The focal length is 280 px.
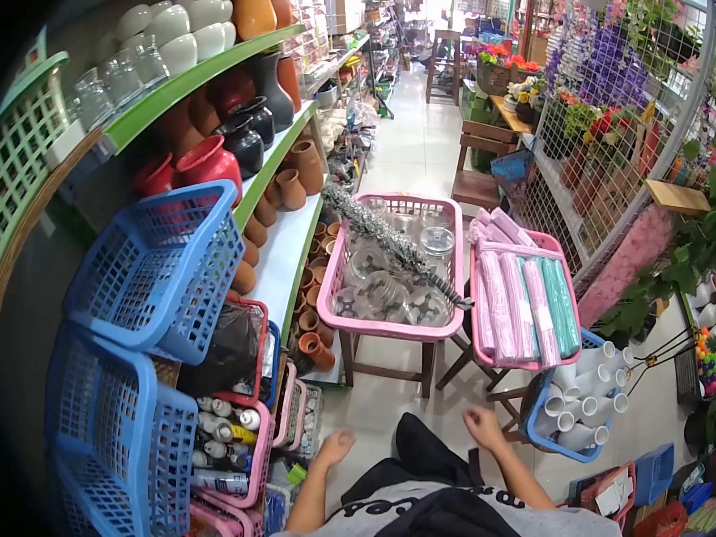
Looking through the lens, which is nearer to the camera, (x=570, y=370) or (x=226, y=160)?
(x=226, y=160)

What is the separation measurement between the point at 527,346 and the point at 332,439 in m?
0.496

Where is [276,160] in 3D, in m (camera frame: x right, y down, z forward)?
(-0.246, -0.312, 0.736)

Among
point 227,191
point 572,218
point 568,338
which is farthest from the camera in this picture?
point 572,218

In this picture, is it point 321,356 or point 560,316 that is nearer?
point 560,316

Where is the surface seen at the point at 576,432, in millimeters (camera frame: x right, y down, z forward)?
(619, 490, 498)

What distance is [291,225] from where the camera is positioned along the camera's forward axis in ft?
3.698

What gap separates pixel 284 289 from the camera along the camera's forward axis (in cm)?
93.2

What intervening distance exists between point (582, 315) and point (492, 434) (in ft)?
2.186

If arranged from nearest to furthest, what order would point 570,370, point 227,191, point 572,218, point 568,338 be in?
point 227,191 < point 568,338 < point 570,370 < point 572,218

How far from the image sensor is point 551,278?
2.067ft

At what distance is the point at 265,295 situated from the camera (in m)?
0.936

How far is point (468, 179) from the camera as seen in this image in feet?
5.407

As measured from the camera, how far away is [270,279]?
974 millimetres

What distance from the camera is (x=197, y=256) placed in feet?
1.065

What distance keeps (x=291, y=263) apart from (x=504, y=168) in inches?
47.19

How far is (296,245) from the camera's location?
1.048m

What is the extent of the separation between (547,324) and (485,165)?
1.914 m

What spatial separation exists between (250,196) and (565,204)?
1236 mm

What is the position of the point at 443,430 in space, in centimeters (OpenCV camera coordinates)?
(43.1, 86.9, 122.6)

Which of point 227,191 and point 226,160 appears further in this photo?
point 226,160

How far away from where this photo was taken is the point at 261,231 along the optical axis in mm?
1010

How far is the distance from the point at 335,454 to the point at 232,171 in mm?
650
